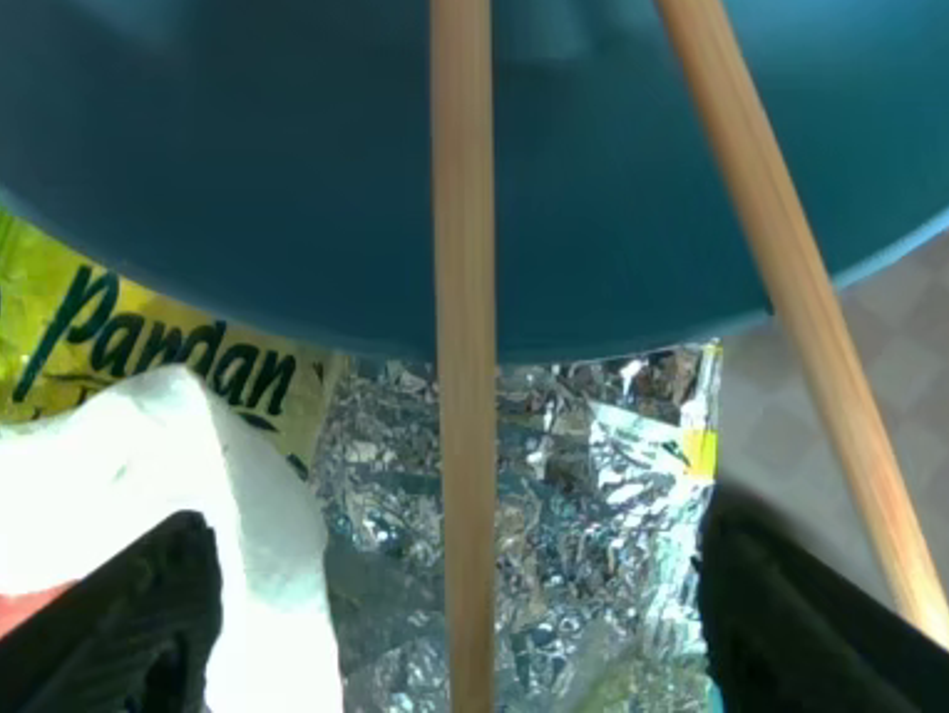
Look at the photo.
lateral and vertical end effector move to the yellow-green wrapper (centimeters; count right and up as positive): [-6.5, +0.8]
